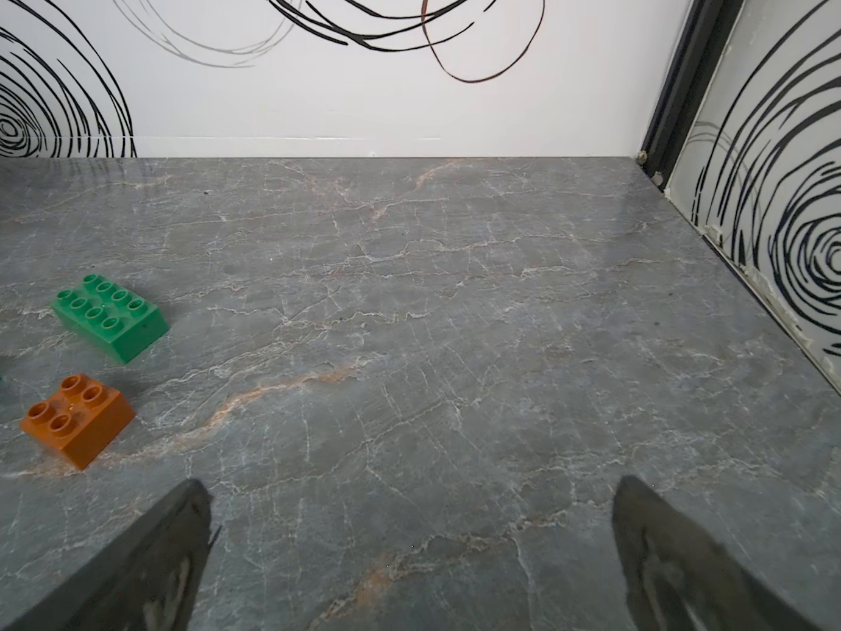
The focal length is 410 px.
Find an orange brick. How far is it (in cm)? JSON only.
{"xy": [75, 424], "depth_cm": 19.6}
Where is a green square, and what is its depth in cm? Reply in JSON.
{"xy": [100, 309], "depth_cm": 24.7}
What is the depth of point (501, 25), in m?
0.42
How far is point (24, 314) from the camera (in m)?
0.28
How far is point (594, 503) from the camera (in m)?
0.19
